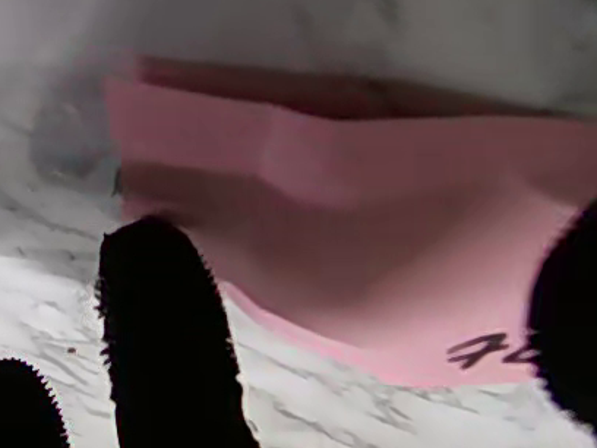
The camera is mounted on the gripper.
the receipt @ (394, 186) z distance from camera (cm): 10.8
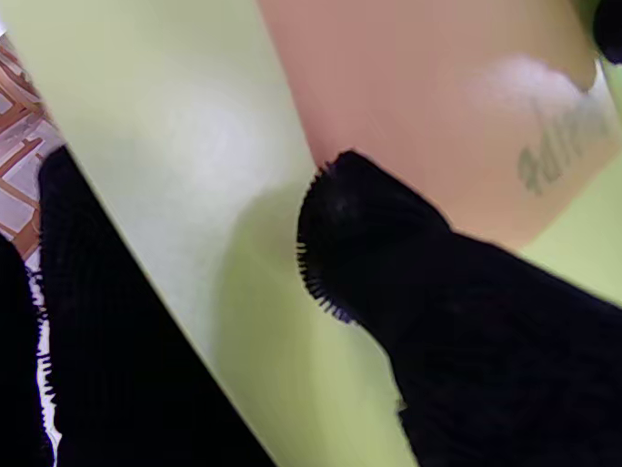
the spot at pixel (27, 227) z distance from camera (cm): 61.9
